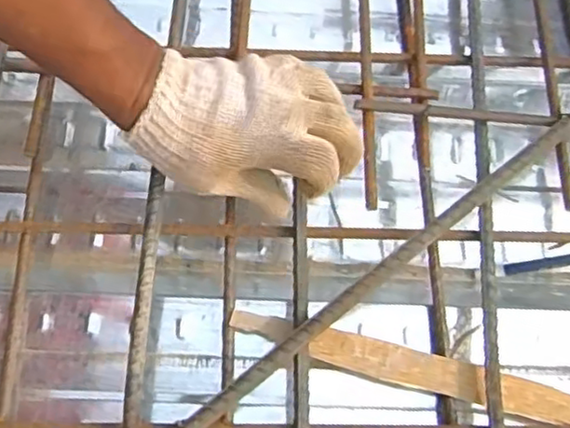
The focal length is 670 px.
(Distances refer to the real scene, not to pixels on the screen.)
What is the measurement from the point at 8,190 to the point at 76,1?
0.244 metres

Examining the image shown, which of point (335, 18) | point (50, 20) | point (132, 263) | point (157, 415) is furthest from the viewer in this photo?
point (335, 18)

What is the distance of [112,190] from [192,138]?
0.179 metres

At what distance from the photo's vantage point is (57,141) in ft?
1.923

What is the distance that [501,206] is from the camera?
2.016 ft

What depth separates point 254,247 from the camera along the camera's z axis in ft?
1.841

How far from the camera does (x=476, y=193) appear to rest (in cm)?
49.3

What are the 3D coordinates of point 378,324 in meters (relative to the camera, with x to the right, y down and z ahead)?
(0.068, 0.080, 0.497)

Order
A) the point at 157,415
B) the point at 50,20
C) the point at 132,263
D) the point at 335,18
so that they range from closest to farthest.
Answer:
the point at 50,20 < the point at 157,415 < the point at 132,263 < the point at 335,18

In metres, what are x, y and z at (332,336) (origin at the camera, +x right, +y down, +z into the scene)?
(0.033, 0.086, 0.478)

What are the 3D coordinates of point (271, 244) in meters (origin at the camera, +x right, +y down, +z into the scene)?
(-0.012, 0.025, 0.560)

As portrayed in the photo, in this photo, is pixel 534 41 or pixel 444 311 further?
pixel 534 41

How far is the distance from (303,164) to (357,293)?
0.325 feet

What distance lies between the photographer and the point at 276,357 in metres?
0.446

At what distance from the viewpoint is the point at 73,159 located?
1.881ft

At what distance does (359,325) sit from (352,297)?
4.2 centimetres

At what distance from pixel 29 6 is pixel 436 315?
347 mm

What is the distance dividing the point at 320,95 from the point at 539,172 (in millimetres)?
268

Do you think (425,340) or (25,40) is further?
(425,340)

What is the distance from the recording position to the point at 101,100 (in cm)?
40.9

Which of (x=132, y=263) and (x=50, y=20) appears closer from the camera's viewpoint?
(x=50, y=20)

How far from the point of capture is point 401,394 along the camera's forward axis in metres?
0.494

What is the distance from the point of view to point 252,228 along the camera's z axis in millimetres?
499
